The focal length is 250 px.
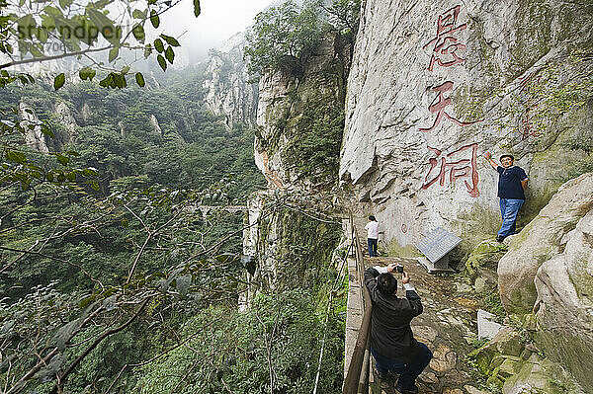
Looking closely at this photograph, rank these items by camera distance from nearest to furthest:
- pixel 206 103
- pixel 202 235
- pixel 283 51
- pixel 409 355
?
pixel 409 355 < pixel 202 235 < pixel 283 51 < pixel 206 103

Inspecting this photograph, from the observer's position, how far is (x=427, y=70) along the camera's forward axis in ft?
17.1

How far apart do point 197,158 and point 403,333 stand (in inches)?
898

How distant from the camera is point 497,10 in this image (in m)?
4.25

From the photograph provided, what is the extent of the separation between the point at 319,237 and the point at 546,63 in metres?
7.32

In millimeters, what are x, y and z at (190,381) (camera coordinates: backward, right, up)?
(-3795, -1584, -2756)

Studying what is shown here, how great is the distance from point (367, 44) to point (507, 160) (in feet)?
21.3

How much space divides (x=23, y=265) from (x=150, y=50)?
16598 millimetres

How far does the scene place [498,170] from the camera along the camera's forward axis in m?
3.80

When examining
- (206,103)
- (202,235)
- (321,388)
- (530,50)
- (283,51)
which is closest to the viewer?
(202,235)

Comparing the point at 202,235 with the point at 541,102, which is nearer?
the point at 202,235

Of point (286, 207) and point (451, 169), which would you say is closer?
point (286, 207)

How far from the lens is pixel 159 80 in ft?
169

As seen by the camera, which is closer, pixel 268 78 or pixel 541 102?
pixel 541 102

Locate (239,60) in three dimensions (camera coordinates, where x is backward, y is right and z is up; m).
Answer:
(-50.56, -11.29, 27.10)

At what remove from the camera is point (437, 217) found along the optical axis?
4773 millimetres

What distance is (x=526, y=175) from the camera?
3.69 meters

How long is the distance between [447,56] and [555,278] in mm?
4630

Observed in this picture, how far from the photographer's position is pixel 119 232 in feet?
50.6

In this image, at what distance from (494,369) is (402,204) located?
4.04 meters

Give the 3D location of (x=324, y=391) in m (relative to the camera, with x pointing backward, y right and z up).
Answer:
(-3.28, 0.36, -2.51)

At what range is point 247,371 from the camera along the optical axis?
3.62m

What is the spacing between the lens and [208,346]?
14.2ft
